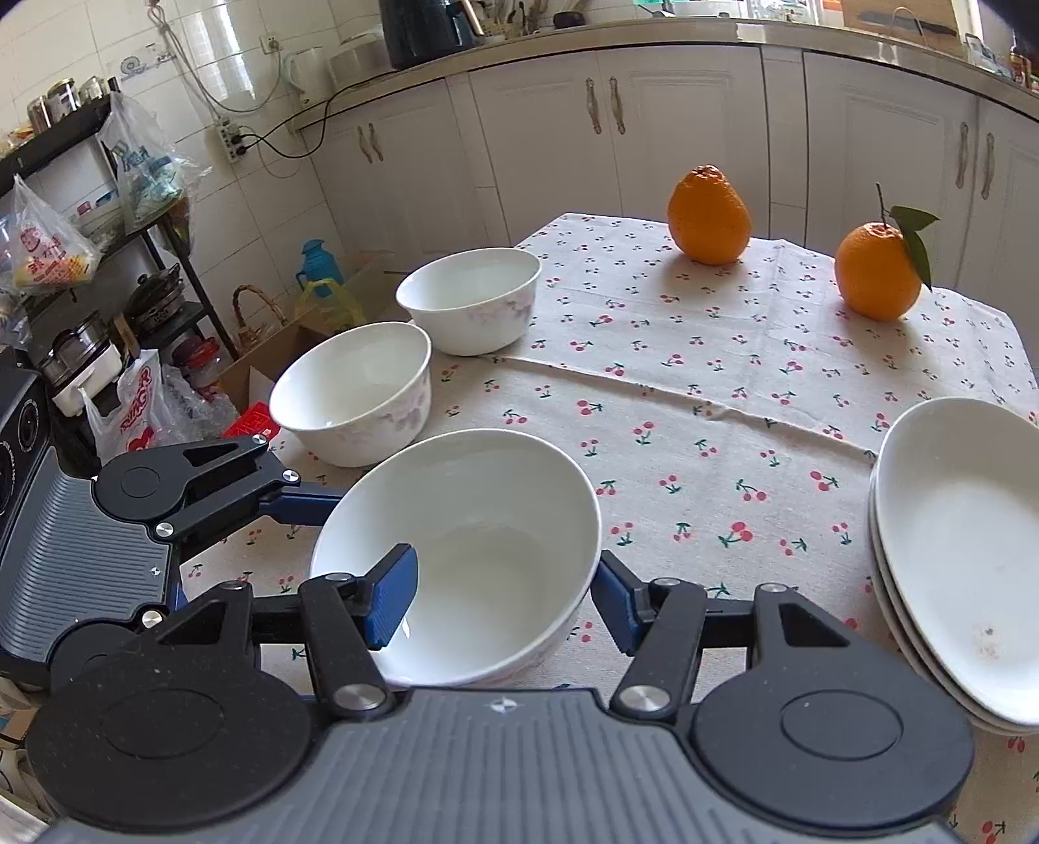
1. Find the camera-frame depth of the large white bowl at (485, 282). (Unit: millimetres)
I'd say 391 millimetres.
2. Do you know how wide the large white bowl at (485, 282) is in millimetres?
89 millimetres or so.
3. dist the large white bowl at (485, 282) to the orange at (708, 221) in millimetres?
Estimated: 209 millimetres.
